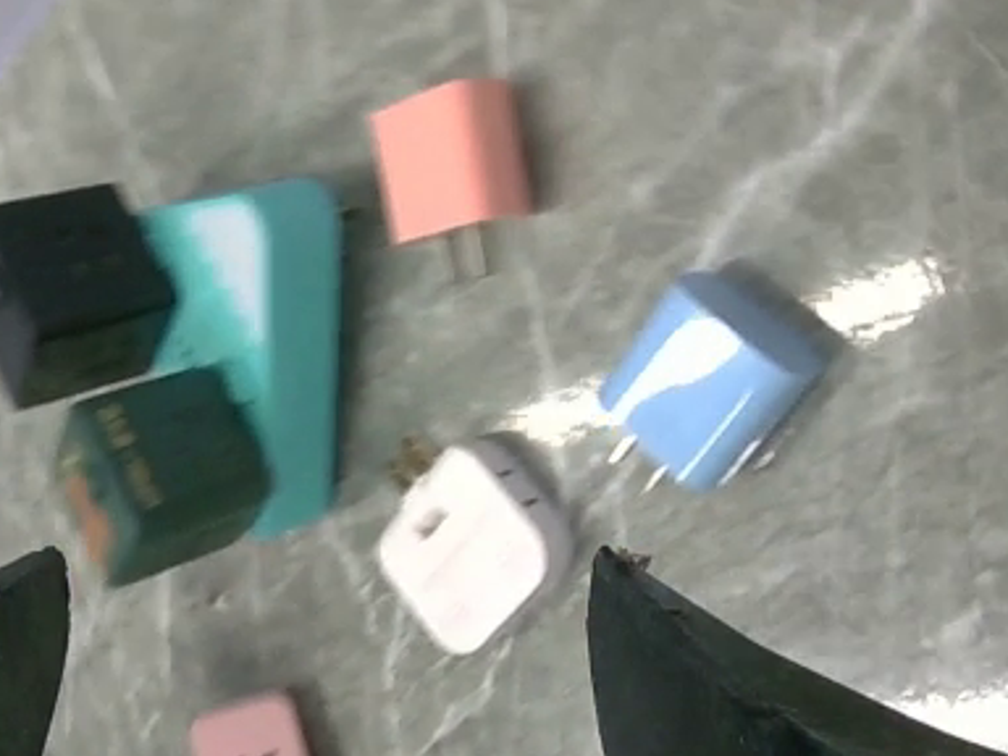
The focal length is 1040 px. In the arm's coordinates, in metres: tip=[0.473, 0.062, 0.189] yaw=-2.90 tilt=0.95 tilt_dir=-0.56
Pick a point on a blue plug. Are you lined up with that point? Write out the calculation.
Blue plug: pixel (715, 374)
Spot straight below the gripper: (787, 408)
Gap right in the picture ≈ -0.016 m
Gap up in the picture ≈ 0.008 m
Picture right, in the arm's axes = (cos(yaw), sin(yaw)) = (cos(-2.90), sin(-2.90)) = (-0.971, -0.239)
Picture up, in the arm's axes = (-sin(yaw), cos(yaw)) = (0.239, -0.971)
Move = gap right × picture right + gap up × picture up = -0.016 × (-0.971, -0.239) + 0.008 × (0.239, -0.971) = (0.017, -0.004) m
New position = tip + move = (0.473, 0.062) + (0.017, -0.004) = (0.490, 0.058) m
Distance to move = √(0.017² + (-0.004)²) = 0.017 m
Lined up (within 0.02 m)? 0.017 < 0.02, so yes
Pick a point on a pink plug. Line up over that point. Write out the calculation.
Pink plug: pixel (450, 164)
Spot straight below the gripper: (787, 408)
Gap right in the picture ≈ -0.104 m
Gap up in the picture ≈ 0.061 m
Picture right, in the arm's axes = (cos(yaw), sin(yaw)) = (cos(-2.90), sin(-2.90)) = (-0.971, -0.239)
Picture up, in the arm's axes = (-sin(yaw), cos(yaw)) = (0.239, -0.971)
Move = gap right × picture right + gap up × picture up = -0.104 × (-0.971, -0.239) + 0.061 × (0.239, -0.971) = (0.116, -0.034) m
New position = tip + move = (0.473, 0.062) + (0.116, -0.034) = (0.589, 0.028) m
Distance to move = √(0.116² + (-0.034)²) = 0.121 m
Lined up to begin with (within 0.02 m)? 0.121 ≥ 0.02, so no
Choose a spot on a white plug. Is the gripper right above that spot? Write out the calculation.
White plug: pixel (471, 542)
Spot straight below the gripper: (787, 408)
Gap right in the picture ≈ -0.102 m
Gap up in the picture ≈ -0.061 m
Picture right, in the arm's axes = (cos(yaw), sin(yaw)) = (cos(-2.90), sin(-2.90)) = (-0.971, -0.239)
Picture up, in the arm's axes = (-sin(yaw), cos(yaw)) = (0.239, -0.971)
Move = gap right × picture right + gap up × picture up = -0.102 × (-0.971, -0.239) + (-0.061) × (0.239, -0.971) = (0.084, 0.084) m
New position = tip + move = (0.473, 0.062) + (0.084, 0.084) = (0.557, 0.146) m
Distance to move = √(0.084² + 0.084²) = 0.119 m
Lined up (within 0.02 m)? 0.119 ≥ 0.02, so no
